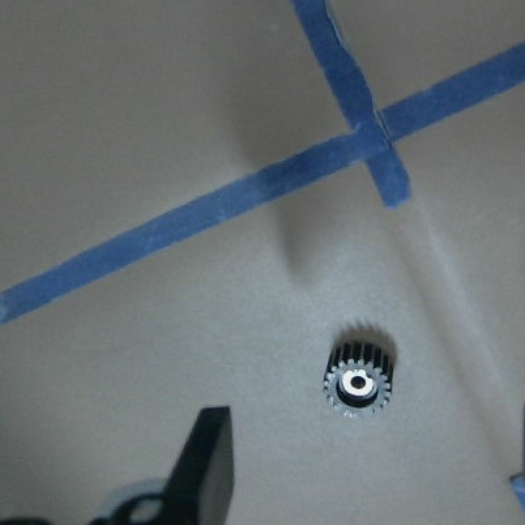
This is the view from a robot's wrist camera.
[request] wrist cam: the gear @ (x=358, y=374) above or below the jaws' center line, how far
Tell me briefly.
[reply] The gear @ (x=358, y=374) is 0.2 centimeters up.
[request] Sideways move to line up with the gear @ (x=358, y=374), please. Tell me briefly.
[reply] It comes to 0.3 centimeters left.
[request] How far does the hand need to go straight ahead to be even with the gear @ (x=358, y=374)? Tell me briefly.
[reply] 3.4 centimeters in the pointing direction.
